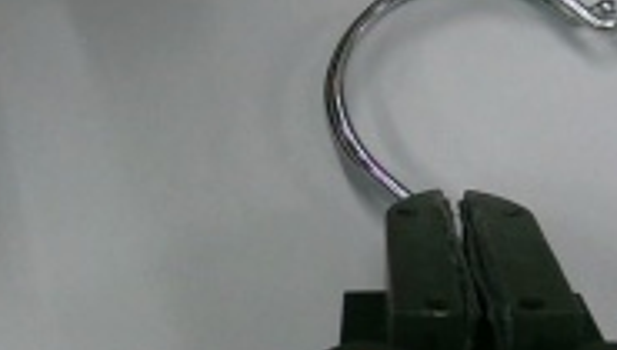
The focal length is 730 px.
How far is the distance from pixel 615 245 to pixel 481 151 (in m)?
0.03

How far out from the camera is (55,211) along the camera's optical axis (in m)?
0.13

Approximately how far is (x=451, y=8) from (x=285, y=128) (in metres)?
0.04

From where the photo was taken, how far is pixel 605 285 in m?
0.10

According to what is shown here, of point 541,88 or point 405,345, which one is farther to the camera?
point 541,88

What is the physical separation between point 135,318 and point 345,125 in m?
0.05

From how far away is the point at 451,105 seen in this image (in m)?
0.12

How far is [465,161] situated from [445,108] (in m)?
0.01

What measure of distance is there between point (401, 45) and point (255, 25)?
29 millimetres

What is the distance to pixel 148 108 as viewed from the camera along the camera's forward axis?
139 mm

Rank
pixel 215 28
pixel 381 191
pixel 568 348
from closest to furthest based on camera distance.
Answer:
pixel 568 348, pixel 381 191, pixel 215 28

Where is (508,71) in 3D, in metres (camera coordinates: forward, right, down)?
(0.124, 0.035, -0.018)

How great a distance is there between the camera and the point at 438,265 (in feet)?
0.26

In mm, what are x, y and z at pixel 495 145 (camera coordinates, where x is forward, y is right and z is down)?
(119, 31, -5)

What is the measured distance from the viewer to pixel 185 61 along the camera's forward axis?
14.2cm

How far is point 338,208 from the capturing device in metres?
0.12

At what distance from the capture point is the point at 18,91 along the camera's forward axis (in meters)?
0.15

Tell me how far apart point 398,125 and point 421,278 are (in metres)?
0.05

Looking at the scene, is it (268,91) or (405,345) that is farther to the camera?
(268,91)

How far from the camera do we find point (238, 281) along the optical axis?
120mm

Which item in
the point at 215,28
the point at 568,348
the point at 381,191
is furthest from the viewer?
the point at 215,28

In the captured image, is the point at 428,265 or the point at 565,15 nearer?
the point at 428,265

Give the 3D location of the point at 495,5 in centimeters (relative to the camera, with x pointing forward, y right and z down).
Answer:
(13.0, 3.4, -3.1)
